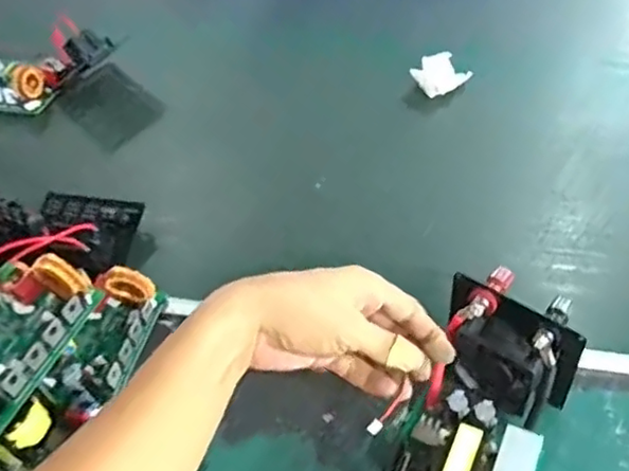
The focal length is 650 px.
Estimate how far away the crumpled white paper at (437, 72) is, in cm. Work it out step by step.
Edges: (417, 87), (451, 54)
Actual size: about 5.4 cm
Size in pixels = sqrt((451 - 417)^2 + (87 - 54)^2) = 47 px
Depth = focal length * actual size / size in pixels = 650 * 5.4 / 47 = 74.7 cm
